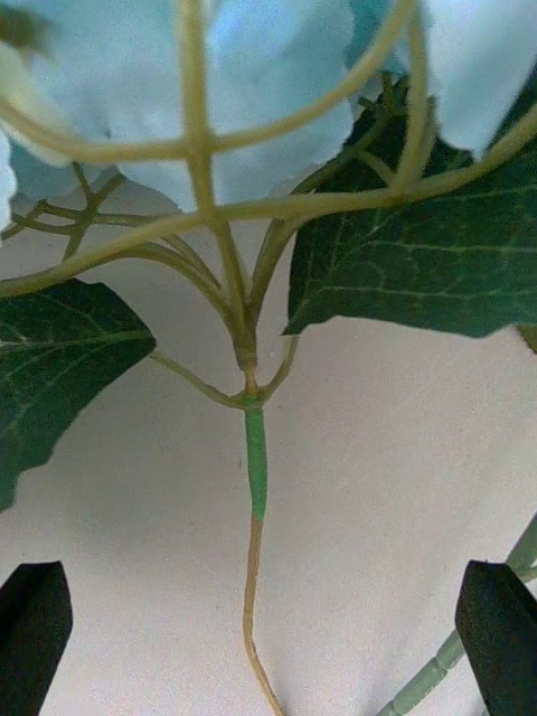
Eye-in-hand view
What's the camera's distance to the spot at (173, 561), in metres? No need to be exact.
0.12 m.
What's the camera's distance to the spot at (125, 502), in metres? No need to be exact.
0.12 m.
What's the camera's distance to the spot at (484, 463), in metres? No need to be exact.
0.14 m.
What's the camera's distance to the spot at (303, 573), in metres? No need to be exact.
0.14 m.
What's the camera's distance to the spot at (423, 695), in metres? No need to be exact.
0.17 m.
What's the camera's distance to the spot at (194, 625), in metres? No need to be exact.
0.13 m.
